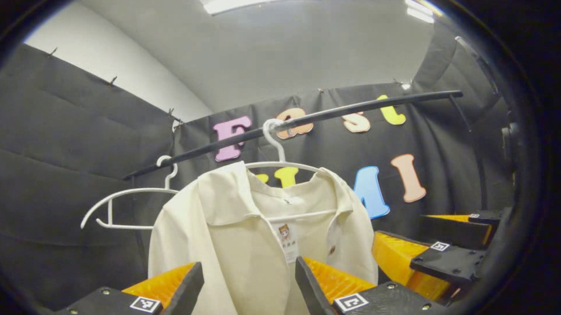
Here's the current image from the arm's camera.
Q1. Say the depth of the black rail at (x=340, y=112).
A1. Looking through the camera, the black rail at (x=340, y=112) is about 0.387 meters away.

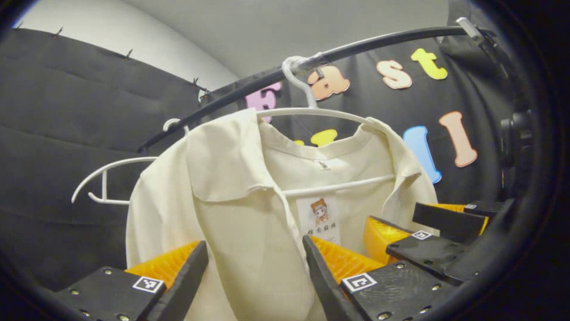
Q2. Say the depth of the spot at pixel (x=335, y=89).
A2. Looking through the camera, the spot at pixel (x=335, y=89) is about 0.992 meters away.

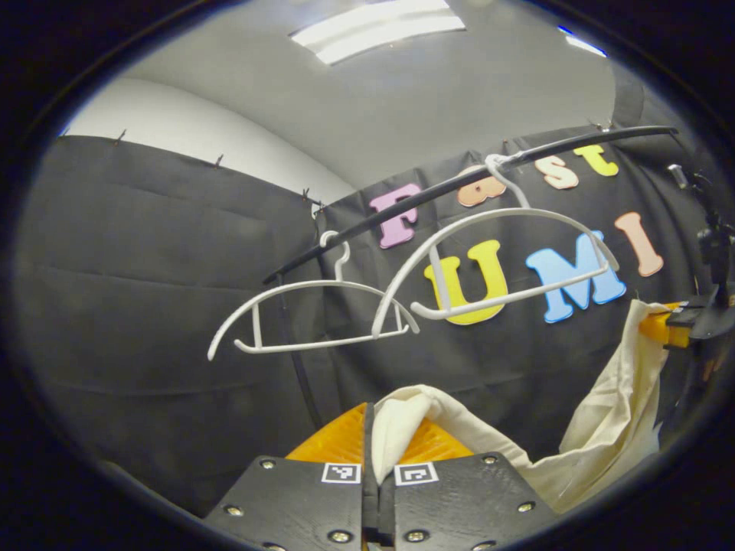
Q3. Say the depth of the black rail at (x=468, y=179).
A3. Looking through the camera, the black rail at (x=468, y=179) is about 0.321 meters away.

